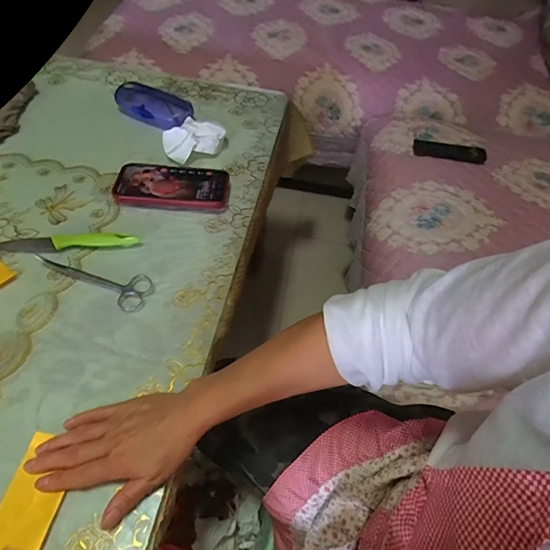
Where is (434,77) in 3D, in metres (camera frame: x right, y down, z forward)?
(0.443, -0.547, 1.089)

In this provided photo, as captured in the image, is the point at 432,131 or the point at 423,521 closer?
the point at 423,521

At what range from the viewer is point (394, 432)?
0.418 meters

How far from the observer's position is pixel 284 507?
45.9 cm

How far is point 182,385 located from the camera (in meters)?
0.432

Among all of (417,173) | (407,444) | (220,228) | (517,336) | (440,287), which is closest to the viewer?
(517,336)

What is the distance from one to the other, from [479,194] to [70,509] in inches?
32.45

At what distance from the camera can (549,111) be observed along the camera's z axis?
113.3 centimetres

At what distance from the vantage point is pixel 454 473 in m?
0.229

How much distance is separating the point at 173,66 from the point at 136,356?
37.70 inches

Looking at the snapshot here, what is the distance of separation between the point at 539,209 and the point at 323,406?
2.102 feet

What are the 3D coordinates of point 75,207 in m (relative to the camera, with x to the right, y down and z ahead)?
(-0.292, -0.099, 0.576)

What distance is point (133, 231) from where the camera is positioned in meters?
0.569

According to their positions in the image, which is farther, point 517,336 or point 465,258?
point 465,258

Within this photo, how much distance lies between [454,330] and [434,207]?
0.555 meters

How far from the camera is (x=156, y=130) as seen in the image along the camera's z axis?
700 mm

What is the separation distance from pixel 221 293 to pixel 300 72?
823 mm

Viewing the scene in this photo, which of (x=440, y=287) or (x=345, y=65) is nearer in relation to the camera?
(x=440, y=287)

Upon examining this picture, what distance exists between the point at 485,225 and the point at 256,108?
1.621ft

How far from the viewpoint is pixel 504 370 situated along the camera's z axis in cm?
24.4

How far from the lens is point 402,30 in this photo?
48.28 inches

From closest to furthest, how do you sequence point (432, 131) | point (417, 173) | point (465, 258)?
point (465, 258) → point (417, 173) → point (432, 131)

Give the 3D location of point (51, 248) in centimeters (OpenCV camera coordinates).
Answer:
(-29.8, -3.5, 52.5)
